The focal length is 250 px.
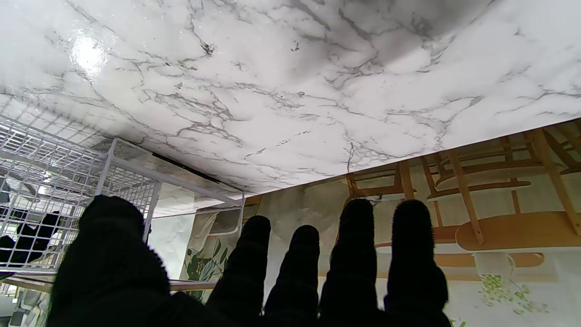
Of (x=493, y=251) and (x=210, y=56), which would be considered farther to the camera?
(x=493, y=251)

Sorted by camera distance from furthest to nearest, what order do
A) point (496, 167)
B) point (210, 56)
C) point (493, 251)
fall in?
point (496, 167) > point (493, 251) > point (210, 56)

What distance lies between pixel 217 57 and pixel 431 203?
1.578ft

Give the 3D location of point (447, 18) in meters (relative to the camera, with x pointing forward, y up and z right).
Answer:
(0.154, 0.097, 0.102)

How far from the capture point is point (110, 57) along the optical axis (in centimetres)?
19.3

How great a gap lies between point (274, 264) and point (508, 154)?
1.871 ft

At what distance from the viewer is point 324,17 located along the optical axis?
0.515 ft

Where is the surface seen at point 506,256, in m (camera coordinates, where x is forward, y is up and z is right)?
(0.381, -0.129, 0.345)

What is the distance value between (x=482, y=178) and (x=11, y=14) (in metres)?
0.639

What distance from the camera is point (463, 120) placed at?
9.98 inches

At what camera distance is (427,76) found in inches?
7.89

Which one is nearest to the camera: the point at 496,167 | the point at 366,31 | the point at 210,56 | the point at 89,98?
the point at 366,31

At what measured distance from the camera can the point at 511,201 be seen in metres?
0.415

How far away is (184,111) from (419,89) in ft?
0.739

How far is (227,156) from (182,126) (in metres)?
0.084

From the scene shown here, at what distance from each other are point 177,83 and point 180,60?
29mm

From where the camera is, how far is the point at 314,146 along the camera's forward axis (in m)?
0.320

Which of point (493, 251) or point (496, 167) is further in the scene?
point (496, 167)

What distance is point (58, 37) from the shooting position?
0.575 ft

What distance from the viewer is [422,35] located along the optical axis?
16.6 cm

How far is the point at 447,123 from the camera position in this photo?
0.852 ft

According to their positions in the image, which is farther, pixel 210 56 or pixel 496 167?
pixel 496 167

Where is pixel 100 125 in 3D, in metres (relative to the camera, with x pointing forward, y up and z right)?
(0.286, 0.057, -0.215)
